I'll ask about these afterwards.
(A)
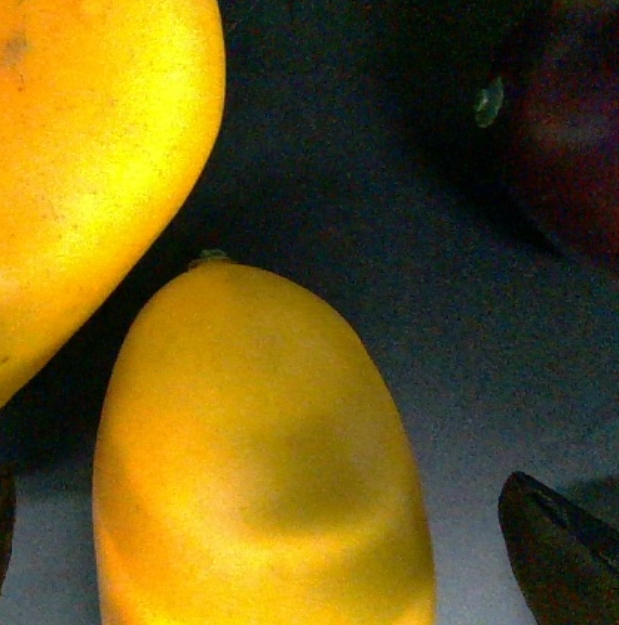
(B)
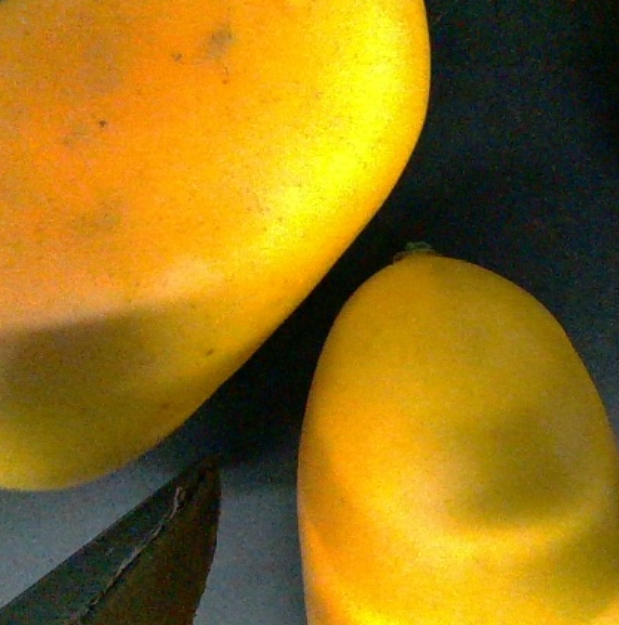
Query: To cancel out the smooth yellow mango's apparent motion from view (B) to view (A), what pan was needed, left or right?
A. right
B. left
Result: B.
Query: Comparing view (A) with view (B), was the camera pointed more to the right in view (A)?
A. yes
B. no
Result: A.
